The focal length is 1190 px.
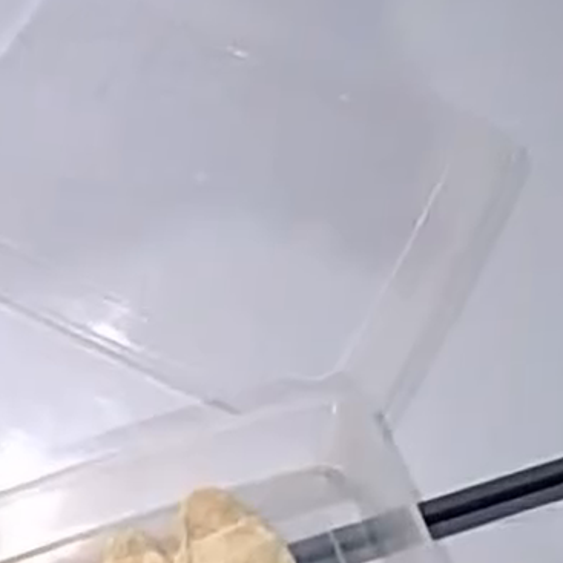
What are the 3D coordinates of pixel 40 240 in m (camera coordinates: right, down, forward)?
(-0.158, -0.027, 0.781)

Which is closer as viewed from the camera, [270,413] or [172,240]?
[270,413]

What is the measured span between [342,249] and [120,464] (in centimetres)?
21.1

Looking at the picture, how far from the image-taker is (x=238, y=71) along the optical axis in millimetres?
858

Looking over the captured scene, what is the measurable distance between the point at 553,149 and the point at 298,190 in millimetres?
312

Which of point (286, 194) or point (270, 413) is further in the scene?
point (286, 194)

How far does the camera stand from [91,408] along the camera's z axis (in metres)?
0.721

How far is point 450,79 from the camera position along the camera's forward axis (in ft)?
3.624

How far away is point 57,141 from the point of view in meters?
0.808

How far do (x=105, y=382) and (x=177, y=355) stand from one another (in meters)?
0.048

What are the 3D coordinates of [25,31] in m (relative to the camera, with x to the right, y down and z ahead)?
(-0.181, -0.175, 0.848)

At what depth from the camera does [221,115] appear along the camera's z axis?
839mm

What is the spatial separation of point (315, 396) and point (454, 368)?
276 millimetres

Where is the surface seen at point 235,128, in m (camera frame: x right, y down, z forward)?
(-0.032, -0.106, 0.835)

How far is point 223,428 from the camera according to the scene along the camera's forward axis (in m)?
0.708

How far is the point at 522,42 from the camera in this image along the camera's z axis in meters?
1.079

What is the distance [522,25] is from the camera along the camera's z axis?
3.558 ft

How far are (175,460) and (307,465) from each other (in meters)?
0.079

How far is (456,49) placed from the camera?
1.113 metres

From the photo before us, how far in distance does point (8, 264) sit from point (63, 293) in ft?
0.143
